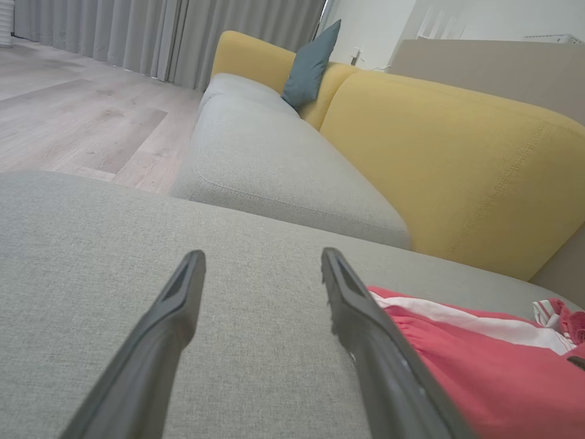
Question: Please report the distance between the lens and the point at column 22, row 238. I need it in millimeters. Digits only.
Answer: 237

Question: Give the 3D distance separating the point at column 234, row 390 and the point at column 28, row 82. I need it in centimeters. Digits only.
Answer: 238.1

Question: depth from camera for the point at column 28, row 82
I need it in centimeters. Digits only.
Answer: 166.8

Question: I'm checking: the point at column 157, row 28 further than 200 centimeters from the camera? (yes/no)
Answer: yes

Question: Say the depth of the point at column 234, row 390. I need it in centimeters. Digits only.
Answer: 19.1

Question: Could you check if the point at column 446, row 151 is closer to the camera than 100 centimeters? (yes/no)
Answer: yes

